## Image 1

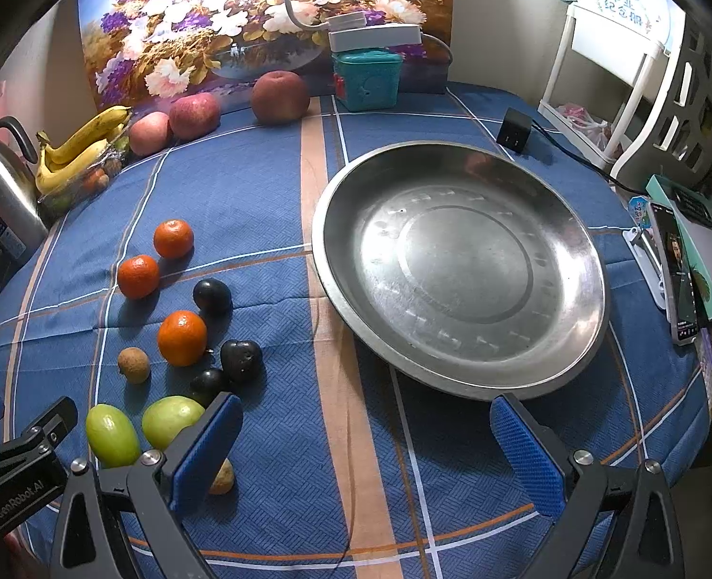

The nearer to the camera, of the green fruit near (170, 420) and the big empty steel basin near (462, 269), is the green fruit.
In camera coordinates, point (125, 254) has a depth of 23.0 cm.
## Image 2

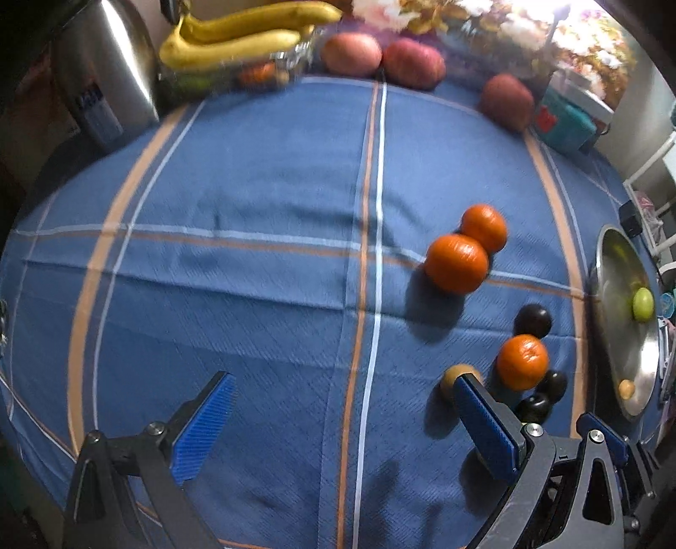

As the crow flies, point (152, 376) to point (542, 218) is 35.5 cm.
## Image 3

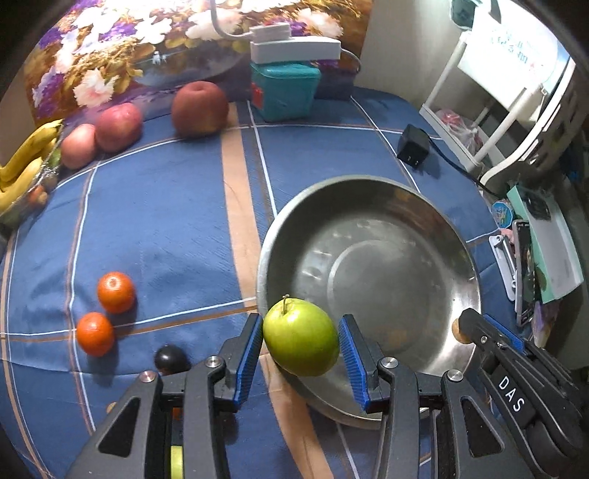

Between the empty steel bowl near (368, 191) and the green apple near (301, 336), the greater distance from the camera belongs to the empty steel bowl.
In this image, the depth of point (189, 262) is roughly 18.5 cm.
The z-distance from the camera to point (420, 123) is 37.2 cm.
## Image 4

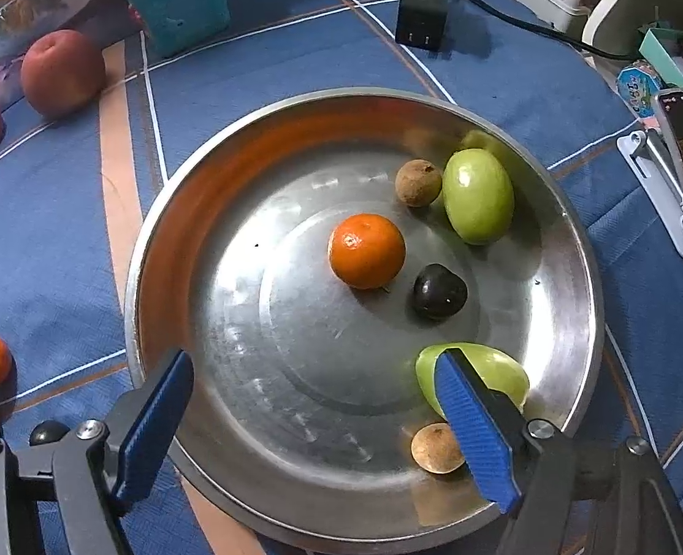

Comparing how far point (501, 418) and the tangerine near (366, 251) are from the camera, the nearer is point (501, 418).
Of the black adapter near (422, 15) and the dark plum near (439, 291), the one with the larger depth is the black adapter.
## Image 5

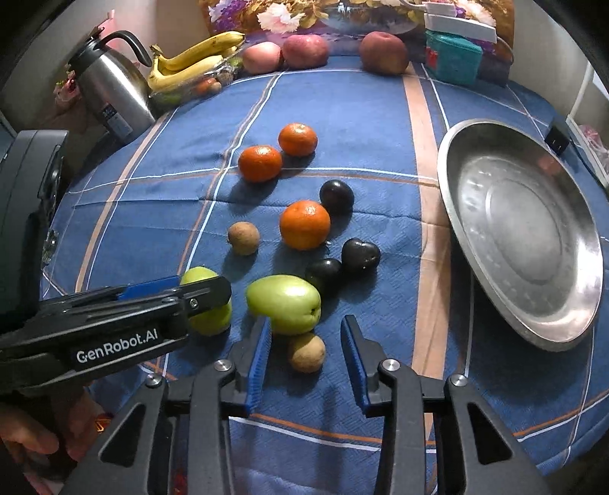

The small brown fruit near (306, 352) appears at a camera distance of 13.6 cm.
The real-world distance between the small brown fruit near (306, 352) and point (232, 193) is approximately 16.3 cm.
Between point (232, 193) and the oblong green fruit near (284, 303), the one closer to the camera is the oblong green fruit near (284, 303).
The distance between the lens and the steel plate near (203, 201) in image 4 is 19.0 cm.
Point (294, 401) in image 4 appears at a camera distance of 17.7 cm.
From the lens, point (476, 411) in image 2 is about 8.2 cm away.
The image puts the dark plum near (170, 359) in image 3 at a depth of 13.5 cm.
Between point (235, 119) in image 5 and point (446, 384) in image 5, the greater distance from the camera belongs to point (235, 119) in image 5.
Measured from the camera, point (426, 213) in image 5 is 17.1 cm away.
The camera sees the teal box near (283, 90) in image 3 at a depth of 23.1 cm.
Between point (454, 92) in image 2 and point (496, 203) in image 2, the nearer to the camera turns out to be point (496, 203) in image 2.
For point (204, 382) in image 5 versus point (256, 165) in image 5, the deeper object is point (256, 165) in image 5.
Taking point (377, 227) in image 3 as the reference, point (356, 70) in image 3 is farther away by 5.3 cm.
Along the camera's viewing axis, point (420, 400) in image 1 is 16.6 cm out.
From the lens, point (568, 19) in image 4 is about 30.8 cm away.
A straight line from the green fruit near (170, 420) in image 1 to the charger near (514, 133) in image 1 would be 43.9 cm long.
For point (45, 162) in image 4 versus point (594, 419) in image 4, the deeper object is point (45, 162) in image 4.
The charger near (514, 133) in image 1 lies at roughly 29.4 cm from the camera.
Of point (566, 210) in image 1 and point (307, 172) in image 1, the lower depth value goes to point (566, 210) in image 1.
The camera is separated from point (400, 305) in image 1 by 20.0 cm.
